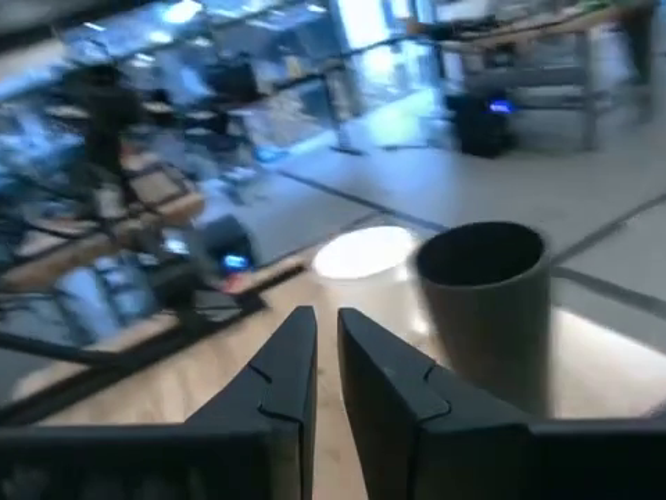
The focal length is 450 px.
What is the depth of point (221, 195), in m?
4.444
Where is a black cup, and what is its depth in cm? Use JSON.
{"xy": [482, 264], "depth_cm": 28.3}
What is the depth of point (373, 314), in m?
0.365
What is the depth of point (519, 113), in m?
3.939
